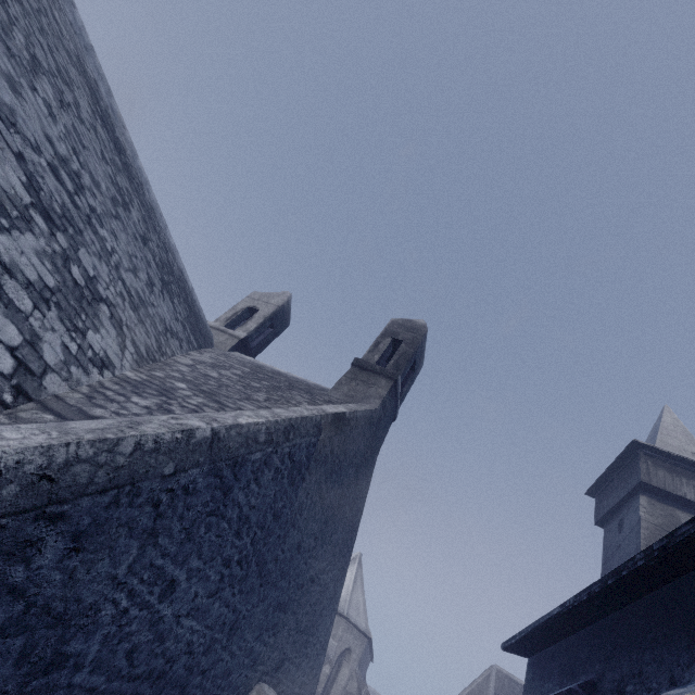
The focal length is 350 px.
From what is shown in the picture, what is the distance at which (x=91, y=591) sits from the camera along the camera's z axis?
92.4 inches

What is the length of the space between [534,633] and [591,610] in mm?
2559

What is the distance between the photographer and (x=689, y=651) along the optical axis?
4.27 m

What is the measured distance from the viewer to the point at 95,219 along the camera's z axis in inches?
194

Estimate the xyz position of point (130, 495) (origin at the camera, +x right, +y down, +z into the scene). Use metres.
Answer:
(-1.47, 1.01, 2.37)

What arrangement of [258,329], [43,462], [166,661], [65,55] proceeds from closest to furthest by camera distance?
[43,462] → [166,661] → [65,55] → [258,329]

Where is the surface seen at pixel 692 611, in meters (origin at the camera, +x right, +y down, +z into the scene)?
(4.39, 3.36, 4.42)

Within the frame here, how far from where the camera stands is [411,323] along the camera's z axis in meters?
10.9

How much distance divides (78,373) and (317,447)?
10.3 ft

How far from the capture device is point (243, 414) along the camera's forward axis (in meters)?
3.74

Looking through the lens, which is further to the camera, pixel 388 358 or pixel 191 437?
pixel 388 358

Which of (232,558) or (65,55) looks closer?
(232,558)

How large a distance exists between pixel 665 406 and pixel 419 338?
15121 millimetres

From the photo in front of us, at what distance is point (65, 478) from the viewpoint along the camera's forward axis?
6.35ft

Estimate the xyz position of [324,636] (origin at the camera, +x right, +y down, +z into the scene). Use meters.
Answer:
(-0.61, 7.55, 9.07)

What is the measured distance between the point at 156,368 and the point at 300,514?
3260 mm

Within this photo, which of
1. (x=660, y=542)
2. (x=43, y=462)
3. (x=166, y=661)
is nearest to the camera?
(x=43, y=462)

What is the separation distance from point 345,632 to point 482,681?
12.5 metres

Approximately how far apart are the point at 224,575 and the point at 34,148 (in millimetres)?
5244

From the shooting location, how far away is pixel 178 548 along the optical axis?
3.04 meters

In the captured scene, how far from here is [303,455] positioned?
489cm

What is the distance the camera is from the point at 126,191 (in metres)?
6.70

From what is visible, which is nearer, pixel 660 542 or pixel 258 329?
pixel 660 542
